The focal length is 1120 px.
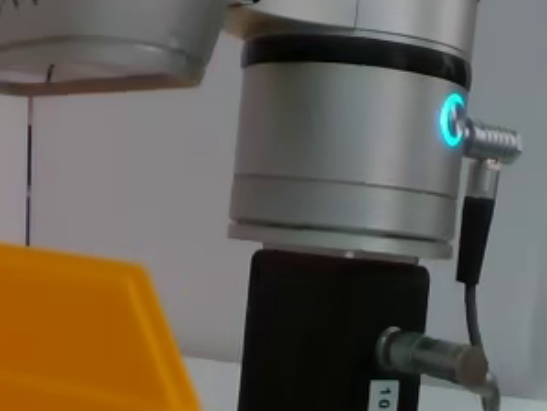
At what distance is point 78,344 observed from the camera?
20.15 inches

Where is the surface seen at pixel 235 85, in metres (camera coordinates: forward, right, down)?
(0.840, -0.028, -0.089)

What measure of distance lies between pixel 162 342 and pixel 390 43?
290 mm

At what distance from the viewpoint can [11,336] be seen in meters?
0.531

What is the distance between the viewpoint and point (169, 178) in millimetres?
859

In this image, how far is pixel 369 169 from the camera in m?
0.231

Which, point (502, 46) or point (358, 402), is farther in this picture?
point (502, 46)

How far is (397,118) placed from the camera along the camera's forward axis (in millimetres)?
233

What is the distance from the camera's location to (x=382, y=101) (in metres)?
0.232

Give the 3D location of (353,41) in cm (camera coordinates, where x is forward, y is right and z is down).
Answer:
(23.1, 1.6, -3.4)

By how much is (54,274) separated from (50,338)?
3.0cm

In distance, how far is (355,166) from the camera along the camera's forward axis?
231 millimetres

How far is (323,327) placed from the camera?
9.20 inches

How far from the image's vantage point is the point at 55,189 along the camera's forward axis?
0.886 m

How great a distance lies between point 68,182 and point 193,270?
0.393 feet

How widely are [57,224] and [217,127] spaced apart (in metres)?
0.152

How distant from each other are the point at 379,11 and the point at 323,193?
3.9cm

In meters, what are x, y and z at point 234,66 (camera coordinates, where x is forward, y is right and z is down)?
(0.838, -0.029, -0.102)

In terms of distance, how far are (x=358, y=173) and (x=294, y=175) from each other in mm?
14

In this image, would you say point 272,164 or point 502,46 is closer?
point 272,164
